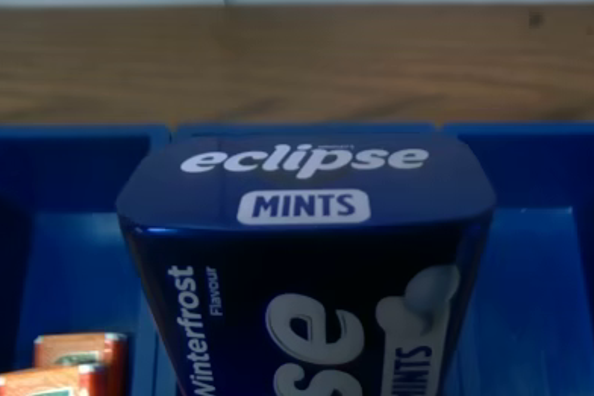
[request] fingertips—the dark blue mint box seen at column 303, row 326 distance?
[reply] 4.7 cm.
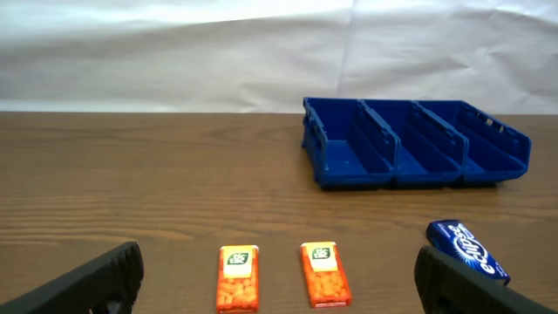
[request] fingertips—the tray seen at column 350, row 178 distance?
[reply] 29.8 cm.
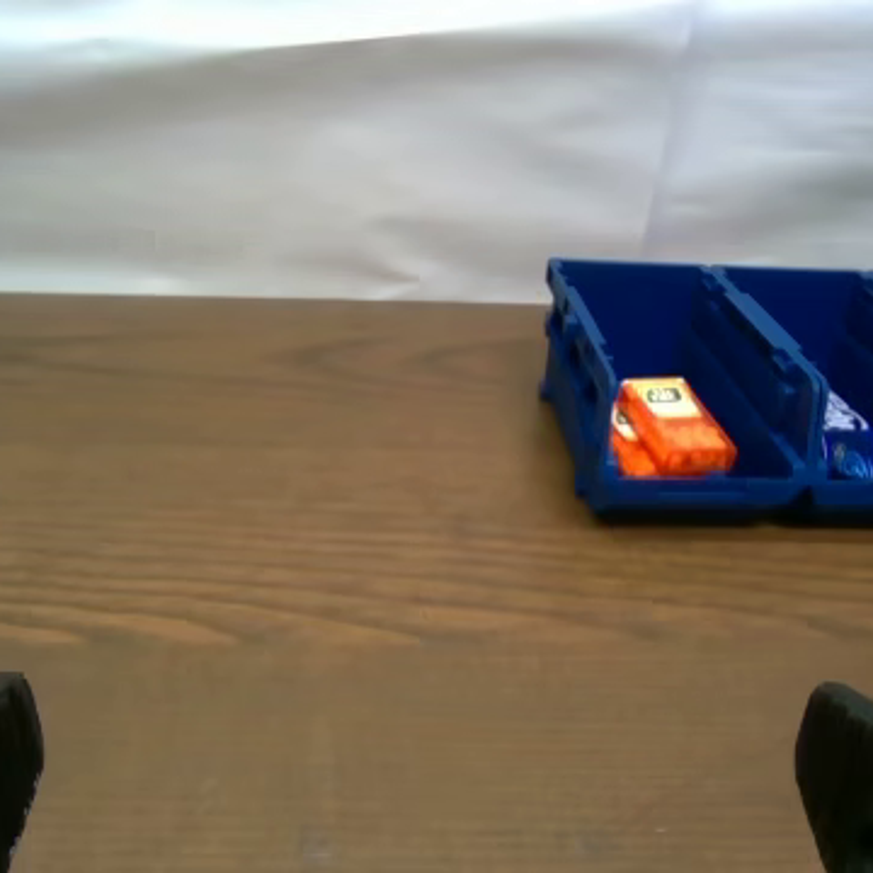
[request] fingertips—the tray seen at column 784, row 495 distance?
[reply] 32.7 cm.
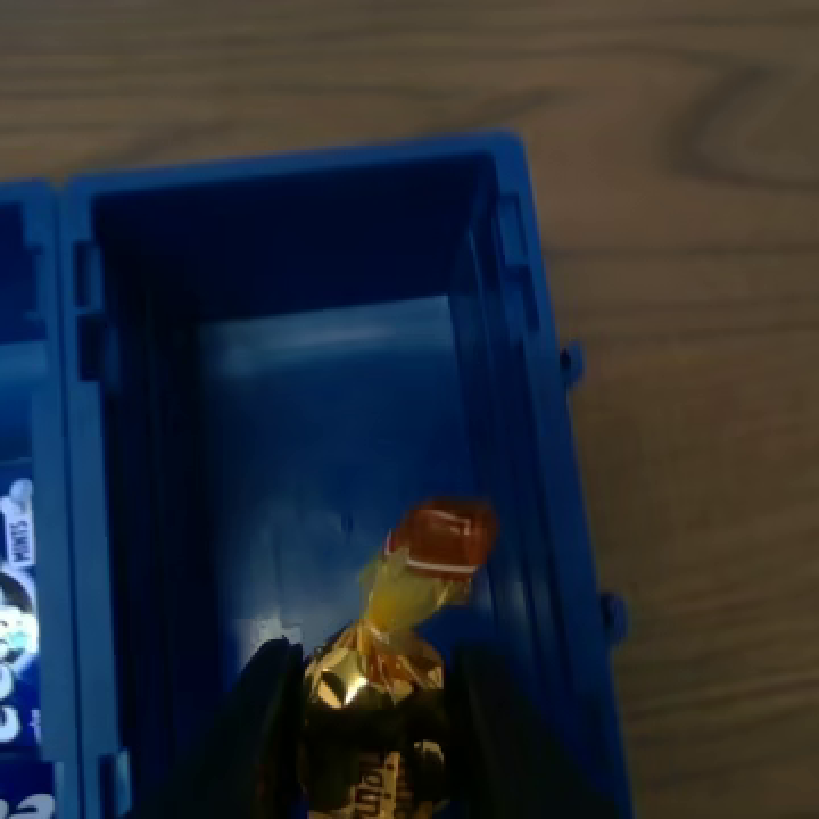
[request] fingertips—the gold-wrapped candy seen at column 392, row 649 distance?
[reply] 0.9 cm.
